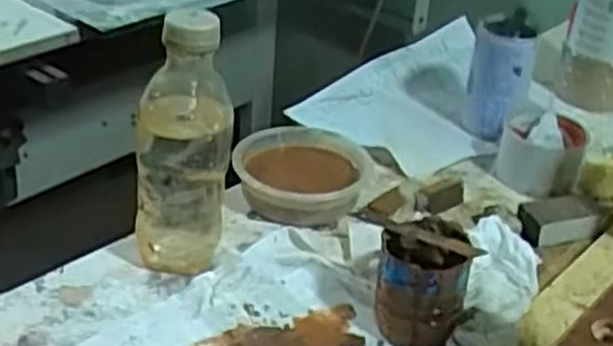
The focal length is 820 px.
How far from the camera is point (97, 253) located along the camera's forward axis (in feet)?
2.219

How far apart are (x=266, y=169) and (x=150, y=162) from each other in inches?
7.11

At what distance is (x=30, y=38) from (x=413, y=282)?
662 mm

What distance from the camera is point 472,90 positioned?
0.903 metres

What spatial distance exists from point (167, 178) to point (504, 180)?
1.284 ft

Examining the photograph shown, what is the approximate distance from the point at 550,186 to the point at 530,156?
1.57 inches

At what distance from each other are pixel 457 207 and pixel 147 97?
0.327 metres

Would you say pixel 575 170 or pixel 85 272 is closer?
pixel 85 272

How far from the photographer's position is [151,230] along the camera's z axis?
0.656 m

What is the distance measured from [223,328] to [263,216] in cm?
15.7

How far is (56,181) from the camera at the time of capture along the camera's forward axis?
164.8 cm

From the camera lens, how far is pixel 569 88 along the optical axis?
3.403 ft

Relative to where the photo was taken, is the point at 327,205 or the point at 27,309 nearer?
the point at 27,309

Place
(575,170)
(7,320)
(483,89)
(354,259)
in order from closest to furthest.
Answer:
1. (7,320)
2. (354,259)
3. (575,170)
4. (483,89)

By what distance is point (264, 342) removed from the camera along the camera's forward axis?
60.2cm

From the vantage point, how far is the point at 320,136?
32.31 inches

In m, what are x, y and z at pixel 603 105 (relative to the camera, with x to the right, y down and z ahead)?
(0.359, -0.082, 0.999)

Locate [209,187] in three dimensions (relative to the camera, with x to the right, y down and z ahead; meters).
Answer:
(-0.076, 0.011, 0.643)

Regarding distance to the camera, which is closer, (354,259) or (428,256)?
(428,256)

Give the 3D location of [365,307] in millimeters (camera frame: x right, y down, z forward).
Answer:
(47, 106, 647)

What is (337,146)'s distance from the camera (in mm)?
817

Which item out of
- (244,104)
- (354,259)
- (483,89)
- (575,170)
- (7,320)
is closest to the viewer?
(7,320)

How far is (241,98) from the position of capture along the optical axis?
2.089m
